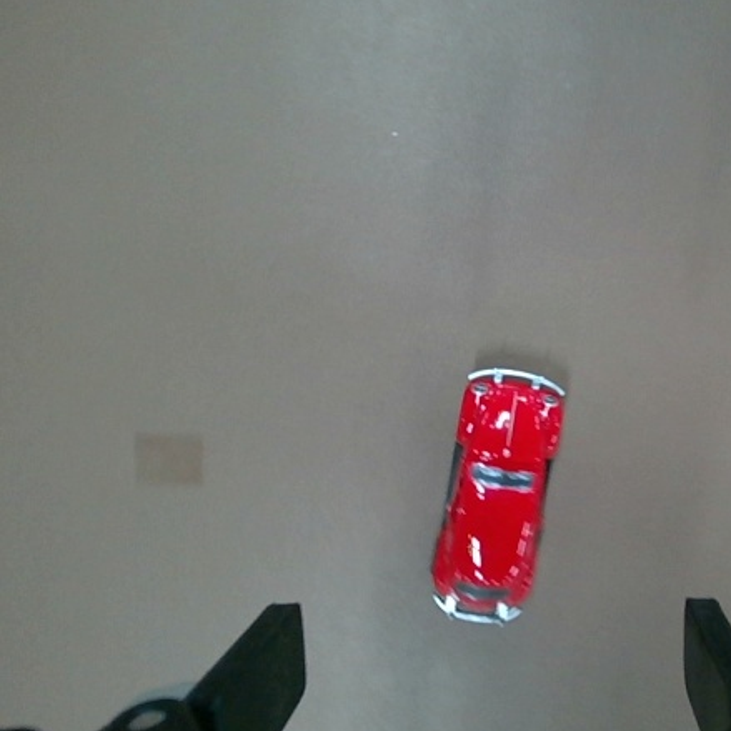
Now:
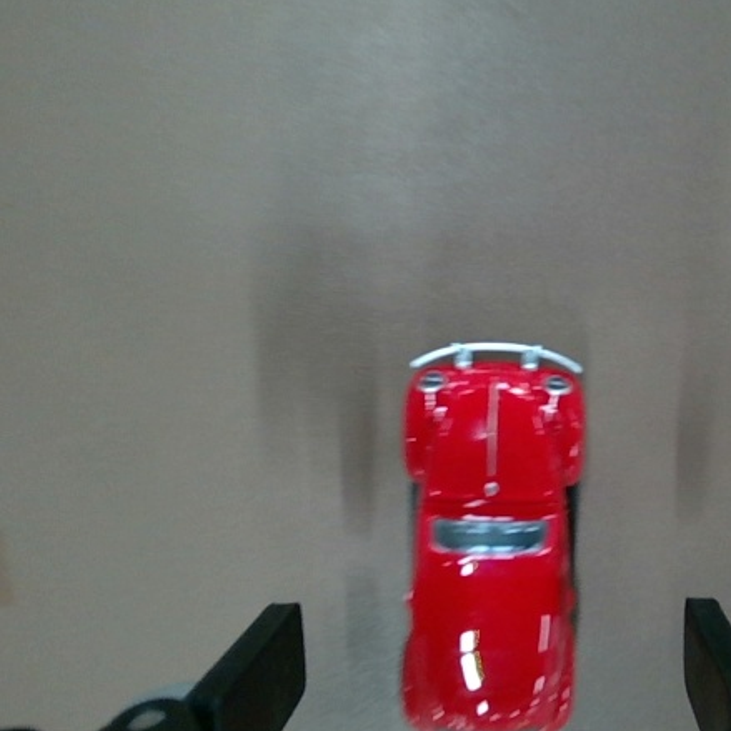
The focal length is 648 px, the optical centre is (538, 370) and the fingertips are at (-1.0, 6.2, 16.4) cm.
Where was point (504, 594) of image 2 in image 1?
[503, 514]
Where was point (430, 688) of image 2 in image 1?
[451, 564]
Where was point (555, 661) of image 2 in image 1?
[524, 559]
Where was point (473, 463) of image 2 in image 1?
[499, 438]
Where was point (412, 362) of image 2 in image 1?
[468, 375]
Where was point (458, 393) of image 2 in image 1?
[494, 398]
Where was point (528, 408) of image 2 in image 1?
[532, 411]
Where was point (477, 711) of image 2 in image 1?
[476, 581]
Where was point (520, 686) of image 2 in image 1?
[502, 569]
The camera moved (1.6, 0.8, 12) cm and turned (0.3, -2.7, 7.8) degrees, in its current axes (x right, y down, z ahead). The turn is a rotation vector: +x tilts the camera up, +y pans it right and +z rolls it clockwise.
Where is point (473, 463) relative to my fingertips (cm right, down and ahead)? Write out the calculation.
Match in image 1: (499, 438)
Lens distortion: small
With the camera's turn undone = (499, 438) rotated by (-0.3, 2.7, -7.8) degrees = (539, 444)
Disparity in x = 539 - 473 = 66 px
Pixels from centre = 539 - 538 = 1 px
Depth = (focal length * move right - pixels from centre * move ahead) / disparity = (648 * 1.6 - 1 * 12) / 66 = (1036.8 - 12) / 66 = 1024.8 / 66 = 15.5 cm
Right of the camera = (x - centre x) * depth / focal length = (473 - 538) * 15.5 / 648 = -1.6 cm
Down from the camera = (y - centre y) * depth / focal length = (463 - 370) * 15.5 / 648 = 2.2 cm
From the fingertips = (right, down, depth) - fingertips = (-1.6, 2.2, 15.5) - (-1.0, 6.2, 16.4) = (-0.6, -4.0, -0.9) cm
Would closing now pinch that exact spot? no
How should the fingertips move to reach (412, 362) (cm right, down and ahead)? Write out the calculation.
Match in image 1: (468, 375)
Lens distortion: small
With the camera's turn undone = (468, 375) rotated by (-0.3, 2.7, -7.8) degrees = (500, 386)
Disparity in x = 500 - 412 = 88 px
Pixels from centre = 500 - 538 = -38 px
Depth = (focal length * move right - pixels from centre * move ahead) / disparity = (648 * 1.6 - (-38) * 12) / 88 = (1036.8 - (-456)) / 88 = 1492.8 / 88 = 17.0 cm
Right of the camera = (x - centre x) * depth / focal length = (412 - 538) * 17.0 / 648 = -3.3 cm
Down from the camera = (y - centre y) * depth / focal length = (362 - 370) * 17.0 / 648 = -0.2 cm
From the fingertips = (right, down, depth) - fingertips = (-3.3, -0.2, 17.0) - (-1.0, 6.2, 16.4) = (-2.3, -6.4, 0.6) cm
Would closing now pinch that exact spot? no
